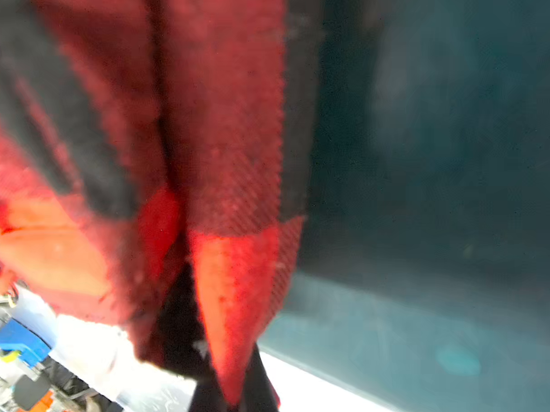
Q1. Compute the depth of pixel x=429, y=150 in camera coordinates. Reply in plain English.
A1. Estimated at 6.7cm.

Q2. Please tell me the depth of pixel x=384, y=81 as seen from the camera. Reply in plain English.
A2. About 6.1cm from the camera.

Q3. distance camera pixel x=457, y=316
Reply in plain English.
A3. Roughly 9.4cm.

Q4. Tell me the distance between the camera and pixel x=388, y=293. Reply in plain English.
A4. Somewhere near 9.9cm.

Q5. Which is further off, pixel x=365, y=112 or pixel x=341, y=237? Reply in plain English.
A5. The more distant is pixel x=341, y=237.

Q6. What distance is pixel x=324, y=241 from the camera at? Reply in plain English.
A6. It's 9.6cm away.

